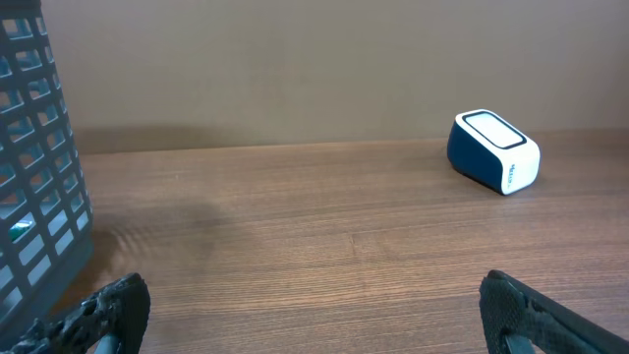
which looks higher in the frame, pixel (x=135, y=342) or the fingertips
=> the fingertips
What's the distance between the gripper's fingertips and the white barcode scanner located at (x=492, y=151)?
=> 441 mm
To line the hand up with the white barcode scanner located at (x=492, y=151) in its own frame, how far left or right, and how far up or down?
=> 251 mm to the right; 93 mm down
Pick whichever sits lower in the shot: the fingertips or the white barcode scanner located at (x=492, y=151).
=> the fingertips
